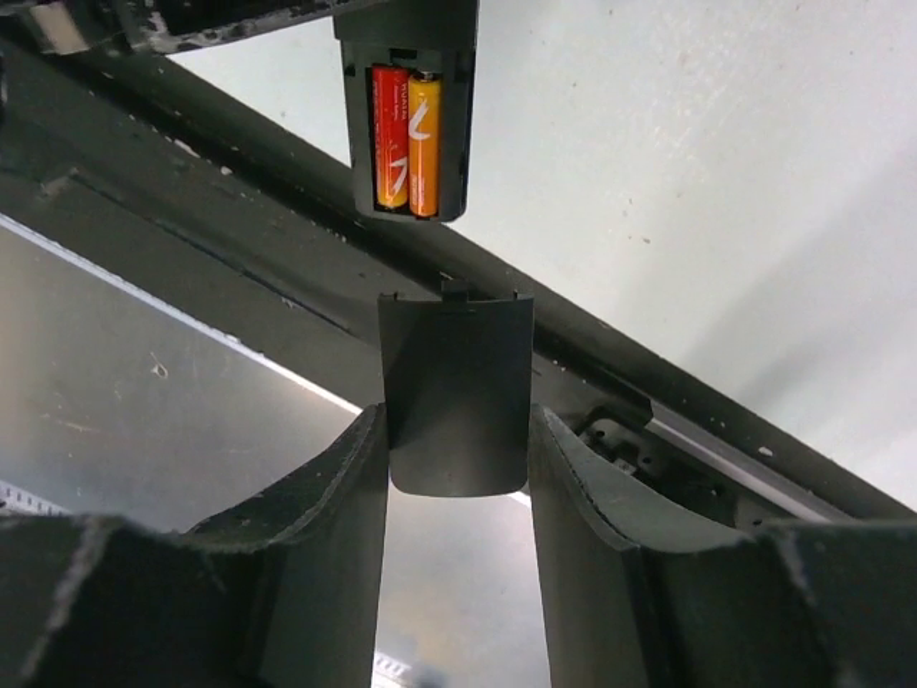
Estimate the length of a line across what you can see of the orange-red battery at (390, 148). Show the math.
True span ≈ 4.2 cm
Edges: (390, 68), (390, 208)
Span in pixels = 208 − 68 = 140 px
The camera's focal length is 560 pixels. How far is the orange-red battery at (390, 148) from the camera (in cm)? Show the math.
Distance = focal length × true span / span in pixels = 560 × 4.2 / 140 = 16.8 cm
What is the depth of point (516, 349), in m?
0.137
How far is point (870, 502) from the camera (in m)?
0.399
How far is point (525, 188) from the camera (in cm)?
30.3
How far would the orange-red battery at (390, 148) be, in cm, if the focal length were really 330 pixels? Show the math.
Distance = focal length × true span / span in pixels = 330 × 4.2 / 140 = 9.9 cm
